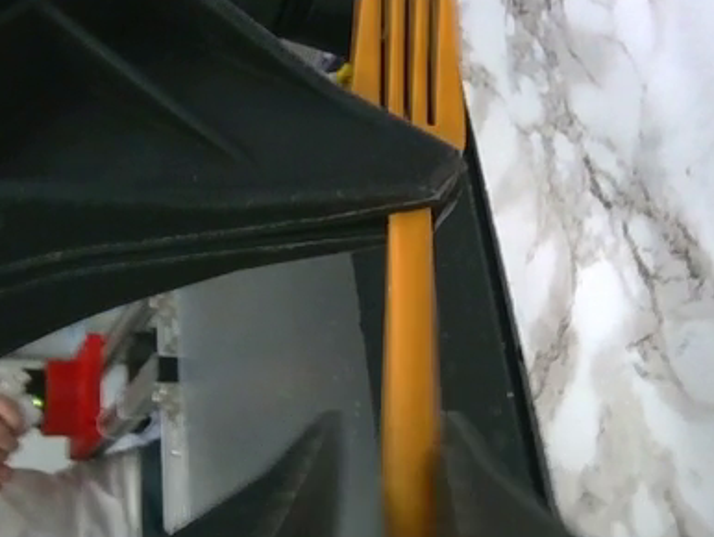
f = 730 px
Input: How far into the scene is point (711, 478), counting from the camera?
Output: around 254mm
Input: quick check: point (411, 256) or point (287, 500) closer to cam?
Output: point (287, 500)
Input: Going by depth from the camera, is point (615, 52) the nearer one relative to point (344, 269)?
Output: yes
Input: How much extra depth does point (365, 263) have over point (616, 152)?
Output: around 172mm
Input: How far from point (615, 52) is point (411, 256)?
Output: around 240mm
Input: From point (711, 478), how far is point (287, 500)?
Output: around 218mm
